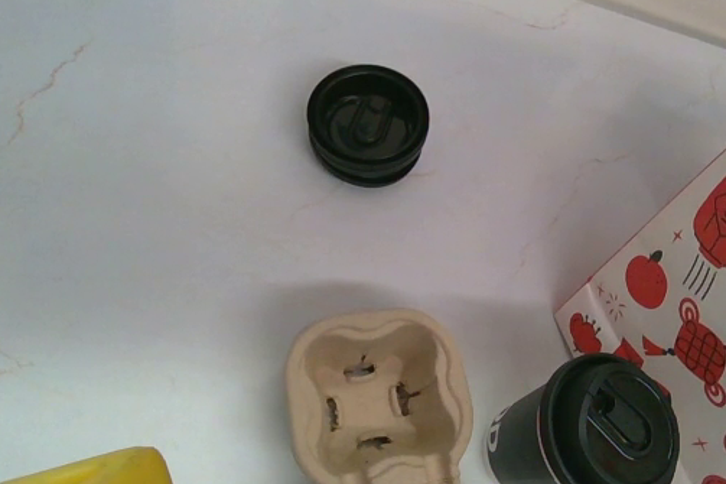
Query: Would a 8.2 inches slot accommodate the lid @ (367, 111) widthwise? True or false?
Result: True
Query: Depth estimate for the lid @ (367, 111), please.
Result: 17.2 inches
